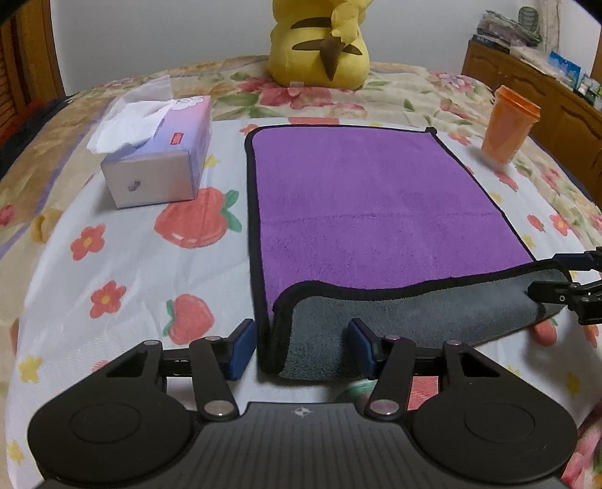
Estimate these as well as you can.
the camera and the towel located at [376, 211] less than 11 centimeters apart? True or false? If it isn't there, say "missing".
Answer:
false
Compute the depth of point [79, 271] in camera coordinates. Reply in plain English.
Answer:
The range from the camera to point [79, 271] is 18.9 centimeters.
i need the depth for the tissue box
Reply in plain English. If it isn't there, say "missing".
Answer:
The distance between the lens and the tissue box is 21.1 centimeters.
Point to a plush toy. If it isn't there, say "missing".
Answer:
[320, 45]
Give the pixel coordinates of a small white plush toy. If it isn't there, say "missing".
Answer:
missing
